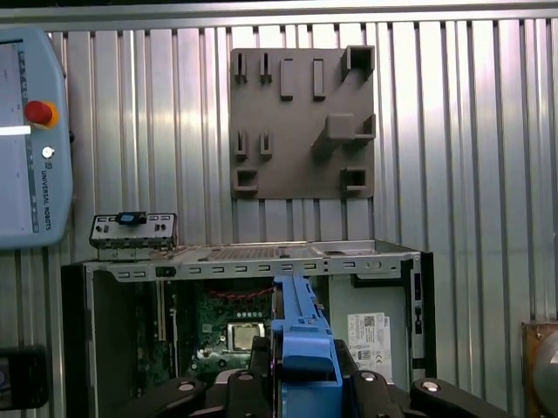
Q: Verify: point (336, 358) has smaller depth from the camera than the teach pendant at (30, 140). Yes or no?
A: yes
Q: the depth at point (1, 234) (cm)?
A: Maybe 45.9 centimeters.
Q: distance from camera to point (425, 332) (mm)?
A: About 336 millimeters.
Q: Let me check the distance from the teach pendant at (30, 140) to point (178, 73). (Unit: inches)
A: ~8.6 inches
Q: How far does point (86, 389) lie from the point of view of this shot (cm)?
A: It's 32.9 centimeters away.
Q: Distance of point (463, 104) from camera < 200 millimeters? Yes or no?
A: no
